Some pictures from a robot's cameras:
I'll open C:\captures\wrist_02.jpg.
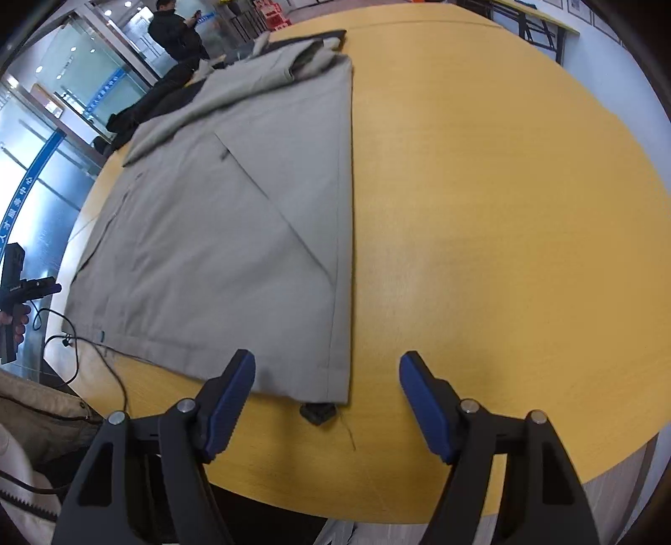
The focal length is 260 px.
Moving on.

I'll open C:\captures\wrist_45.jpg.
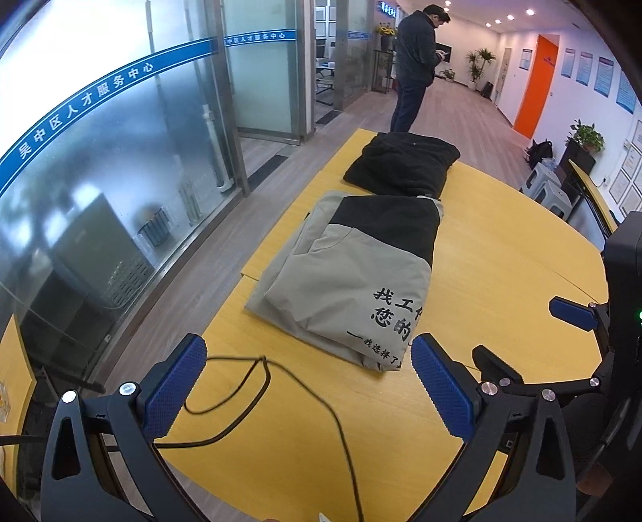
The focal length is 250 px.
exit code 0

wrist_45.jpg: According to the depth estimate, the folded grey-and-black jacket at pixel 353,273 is 436 millimetres from the camera.
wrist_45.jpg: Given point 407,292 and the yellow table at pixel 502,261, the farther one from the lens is the yellow table at pixel 502,261.
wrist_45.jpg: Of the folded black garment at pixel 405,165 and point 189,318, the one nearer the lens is the folded black garment at pixel 405,165.
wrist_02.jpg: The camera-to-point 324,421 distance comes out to 132 millimetres.
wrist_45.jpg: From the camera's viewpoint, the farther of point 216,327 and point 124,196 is point 124,196.
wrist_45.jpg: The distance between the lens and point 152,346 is 1140 millimetres.
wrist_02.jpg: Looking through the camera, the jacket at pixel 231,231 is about 207 millimetres away.
